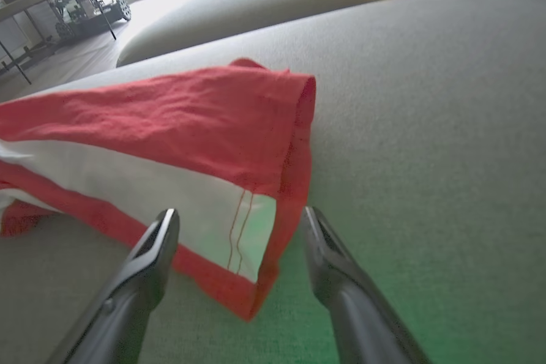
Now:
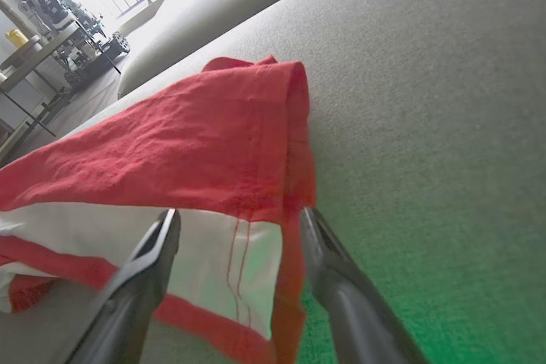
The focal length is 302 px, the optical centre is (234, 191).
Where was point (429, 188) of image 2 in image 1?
[387, 201]
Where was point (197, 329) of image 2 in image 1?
[188, 270]
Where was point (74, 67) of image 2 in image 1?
[68, 19]
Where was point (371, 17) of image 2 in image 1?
[373, 61]
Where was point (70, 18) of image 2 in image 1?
out of view
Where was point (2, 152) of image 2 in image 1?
out of view
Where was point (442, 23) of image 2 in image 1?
[426, 82]
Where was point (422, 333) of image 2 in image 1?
hidden
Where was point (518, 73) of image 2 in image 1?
[469, 134]
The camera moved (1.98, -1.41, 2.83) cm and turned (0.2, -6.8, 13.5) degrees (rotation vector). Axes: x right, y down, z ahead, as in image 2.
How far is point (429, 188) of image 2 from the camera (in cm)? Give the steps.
Same point in image 1: (387, 201)
Lens distortion: small
Corrected for the turn = (387, 201) rotated by (-0.2, 6.8, -13.5) degrees = (433, 160)
Parallax in y = 160 - 188 = -28 px
Pixels from centre = 160 - 191 = -31 px
Depth = (focal length * move down - pixels from centre * move ahead) / parallax = (302 * (-1.41) - (-31) * 2.83) / (-28) = (-425.82 - (-87.73)) / (-28) = -338.09 / (-28) = 12.1 cm
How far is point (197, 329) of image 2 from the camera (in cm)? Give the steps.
Same point in image 1: (188, 270)
Lens distortion: small
Corrected for the turn = (188, 270) rotated by (-0.2, 6.8, -13.5) degrees = (243, 275)
Parallax in y = 275 - 329 = -54 px
Pixels from centre = 275 - 191 = 84 px
Depth = (focal length * move down - pixels from centre * move ahead) / parallax = (302 * (-1.41) - 84 * 2.83) / (-54) = (-425.82 - 237.72) / (-54) = -663.54 / (-54) = 12.3 cm
